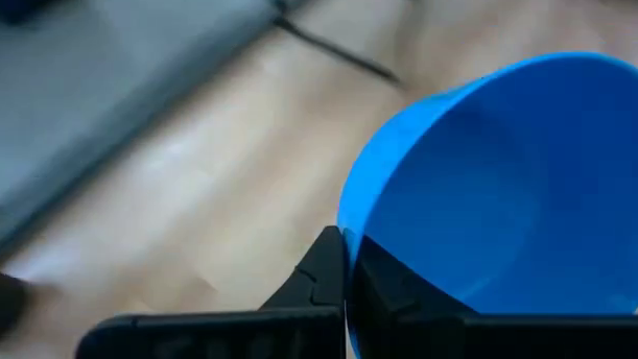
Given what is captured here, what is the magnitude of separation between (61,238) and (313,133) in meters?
0.297

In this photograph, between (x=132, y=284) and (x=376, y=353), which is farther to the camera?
(x=132, y=284)

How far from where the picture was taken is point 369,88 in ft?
1.380

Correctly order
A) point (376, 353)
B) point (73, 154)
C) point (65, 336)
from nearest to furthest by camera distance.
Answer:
point (376, 353)
point (65, 336)
point (73, 154)

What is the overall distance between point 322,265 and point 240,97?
1.265ft

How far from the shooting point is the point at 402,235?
0.141 meters

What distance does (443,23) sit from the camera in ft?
1.524

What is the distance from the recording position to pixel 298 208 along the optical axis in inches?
13.83

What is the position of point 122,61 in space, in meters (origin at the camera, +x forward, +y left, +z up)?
(0.490, 0.287, 0.173)

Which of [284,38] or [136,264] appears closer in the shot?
[136,264]

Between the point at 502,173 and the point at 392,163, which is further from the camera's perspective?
the point at 502,173

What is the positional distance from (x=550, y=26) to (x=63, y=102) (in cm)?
66.5

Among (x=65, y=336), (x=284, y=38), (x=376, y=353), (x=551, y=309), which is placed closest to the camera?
(x=376, y=353)

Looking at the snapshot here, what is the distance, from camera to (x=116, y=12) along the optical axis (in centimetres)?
55.0

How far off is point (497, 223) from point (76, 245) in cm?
39.4

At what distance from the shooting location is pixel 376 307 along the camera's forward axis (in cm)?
7.0

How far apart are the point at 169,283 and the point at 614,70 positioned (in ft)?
1.147

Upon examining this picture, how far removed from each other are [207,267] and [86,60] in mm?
395

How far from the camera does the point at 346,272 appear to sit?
0.082 m

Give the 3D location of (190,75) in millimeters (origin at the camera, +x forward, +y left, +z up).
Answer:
(449, 171, 138)

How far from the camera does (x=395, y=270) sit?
75 mm

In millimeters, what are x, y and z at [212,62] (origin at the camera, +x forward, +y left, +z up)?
(462, 146, 160)

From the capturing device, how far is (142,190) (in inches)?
14.81
